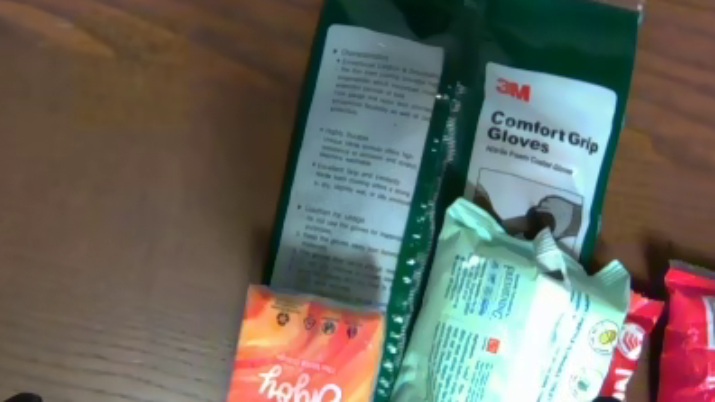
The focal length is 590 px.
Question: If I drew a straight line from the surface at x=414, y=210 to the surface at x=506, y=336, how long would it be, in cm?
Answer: 6.1 centimeters

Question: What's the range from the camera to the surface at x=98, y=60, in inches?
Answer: 9.7 inches

